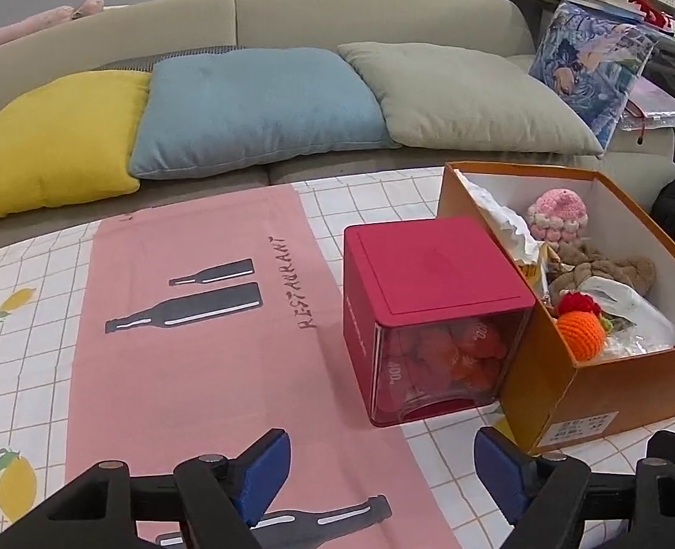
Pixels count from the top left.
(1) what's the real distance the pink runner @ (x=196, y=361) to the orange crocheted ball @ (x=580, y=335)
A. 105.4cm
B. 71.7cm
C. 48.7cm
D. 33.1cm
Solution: D
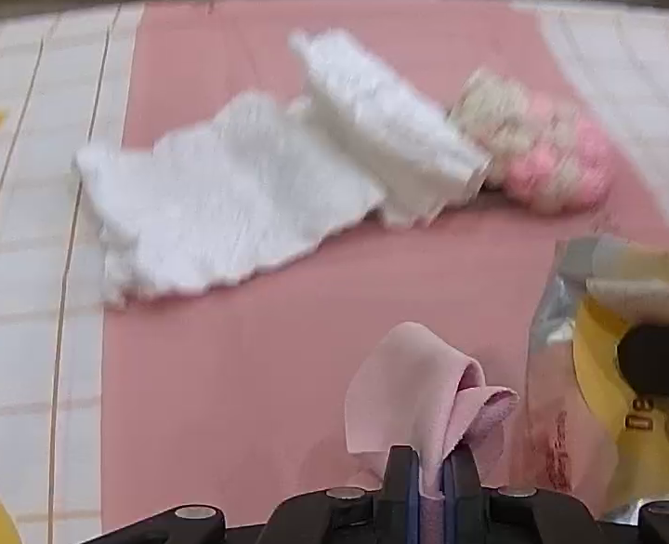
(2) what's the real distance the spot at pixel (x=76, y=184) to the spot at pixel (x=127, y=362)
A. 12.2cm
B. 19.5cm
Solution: A
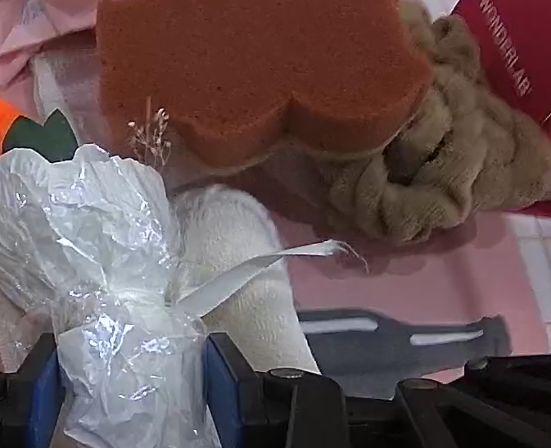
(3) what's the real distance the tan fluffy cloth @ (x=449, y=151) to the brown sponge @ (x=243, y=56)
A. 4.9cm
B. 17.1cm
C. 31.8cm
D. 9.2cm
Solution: D
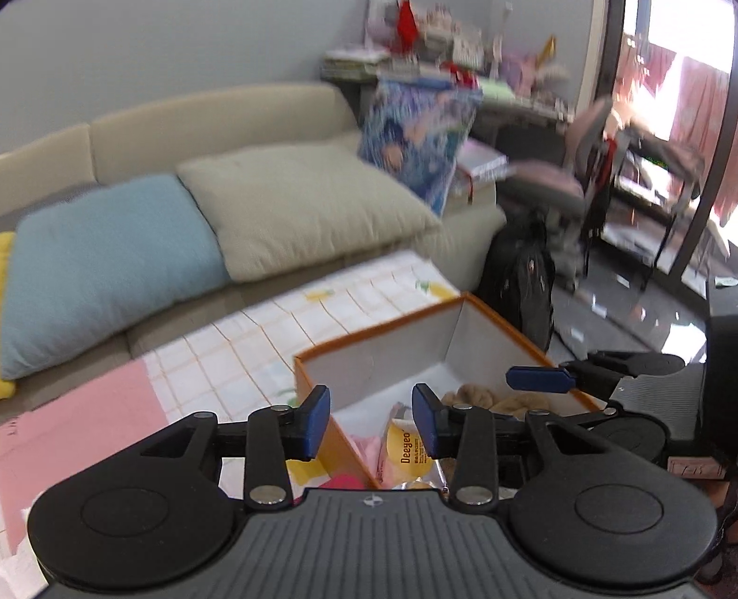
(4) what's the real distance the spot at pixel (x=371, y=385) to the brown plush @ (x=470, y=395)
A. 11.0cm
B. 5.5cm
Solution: A
